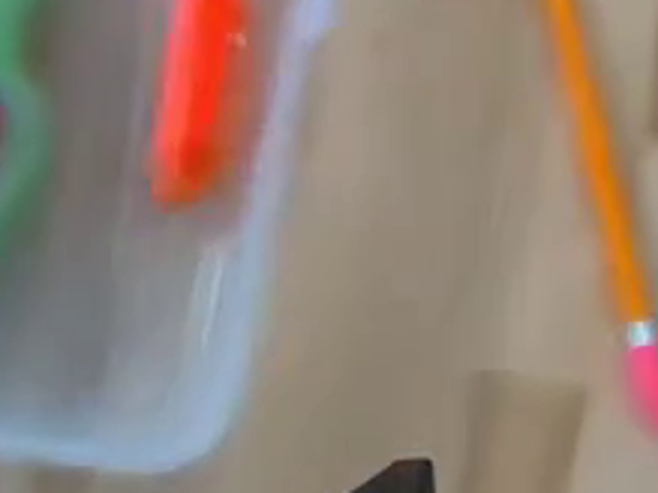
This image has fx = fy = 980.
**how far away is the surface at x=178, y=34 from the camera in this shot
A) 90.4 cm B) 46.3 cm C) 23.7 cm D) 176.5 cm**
C

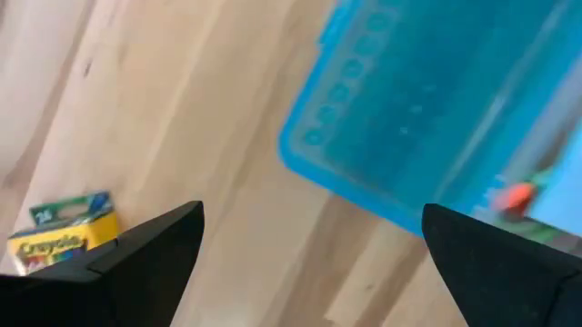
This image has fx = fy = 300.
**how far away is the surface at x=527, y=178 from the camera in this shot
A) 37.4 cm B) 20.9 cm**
B

